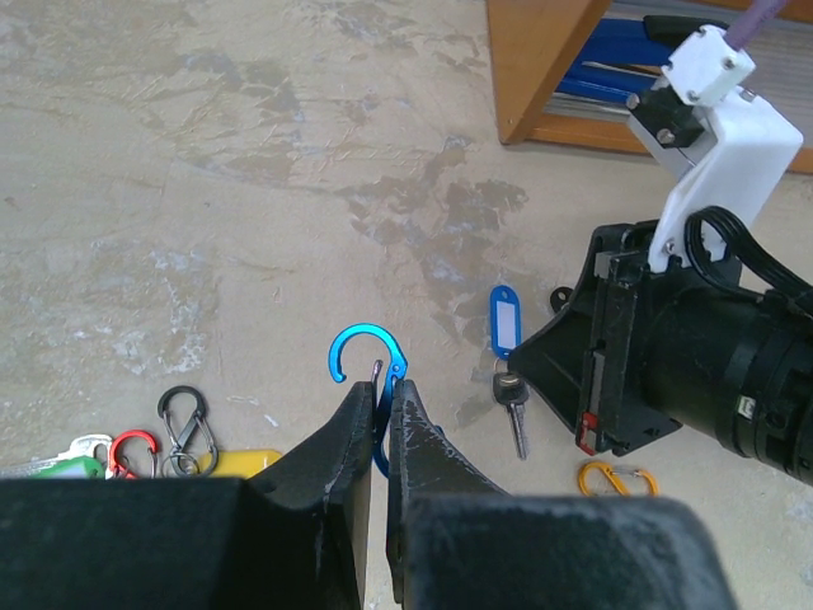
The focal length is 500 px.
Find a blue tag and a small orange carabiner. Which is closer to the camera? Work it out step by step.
Blue tag: at (503, 308), depth ~ 31.9 cm
Small orange carabiner: at (114, 464), depth ~ 24.6 cm
Comparison: 24.6 < 31.9
Closer: small orange carabiner
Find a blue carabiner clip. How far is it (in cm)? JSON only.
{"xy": [396, 371], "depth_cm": 14.4}
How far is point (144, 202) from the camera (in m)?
0.296
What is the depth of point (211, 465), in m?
0.255
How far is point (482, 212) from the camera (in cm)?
34.0
